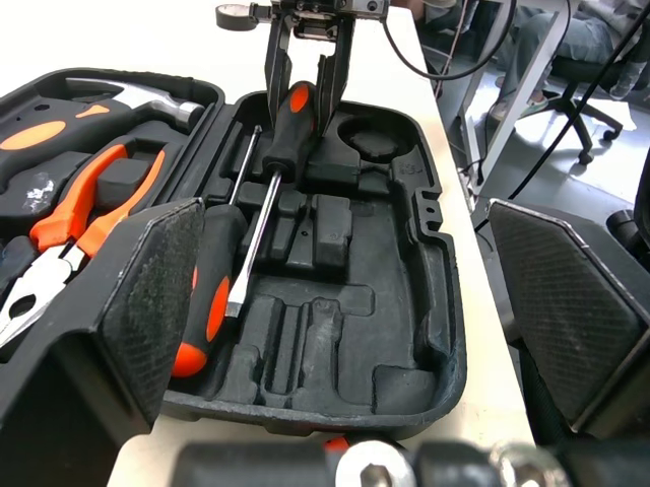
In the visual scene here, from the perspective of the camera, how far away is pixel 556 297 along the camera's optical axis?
0.238 feet

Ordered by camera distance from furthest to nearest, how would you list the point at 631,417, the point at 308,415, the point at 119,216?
the point at 119,216 → the point at 308,415 → the point at 631,417

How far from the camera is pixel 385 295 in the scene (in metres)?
0.209

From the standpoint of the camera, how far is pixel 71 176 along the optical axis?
220mm

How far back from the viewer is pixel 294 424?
0.148 m

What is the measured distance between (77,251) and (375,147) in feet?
0.637

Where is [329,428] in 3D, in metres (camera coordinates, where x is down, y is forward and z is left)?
(0.069, 0.149, -0.002)

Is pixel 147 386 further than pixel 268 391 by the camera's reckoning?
No

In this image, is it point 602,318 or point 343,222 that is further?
point 343,222

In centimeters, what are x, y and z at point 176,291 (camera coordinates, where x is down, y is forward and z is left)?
(0.9, 8.0, 3.0)

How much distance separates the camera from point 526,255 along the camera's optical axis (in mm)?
82

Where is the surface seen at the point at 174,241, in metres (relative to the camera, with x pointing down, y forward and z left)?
(-0.001, 0.079, 0.030)

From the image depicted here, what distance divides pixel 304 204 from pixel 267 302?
0.213 ft

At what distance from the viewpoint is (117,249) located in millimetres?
67

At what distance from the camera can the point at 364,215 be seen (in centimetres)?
25.0

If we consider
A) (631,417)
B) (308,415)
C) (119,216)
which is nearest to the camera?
(631,417)

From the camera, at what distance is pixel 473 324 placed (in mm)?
231

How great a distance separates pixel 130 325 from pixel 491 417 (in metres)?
0.181

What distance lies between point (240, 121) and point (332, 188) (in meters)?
0.083

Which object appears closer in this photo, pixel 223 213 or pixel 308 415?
pixel 308 415

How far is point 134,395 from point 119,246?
0.025 meters

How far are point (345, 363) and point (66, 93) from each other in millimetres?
280

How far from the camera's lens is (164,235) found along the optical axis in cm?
7.4
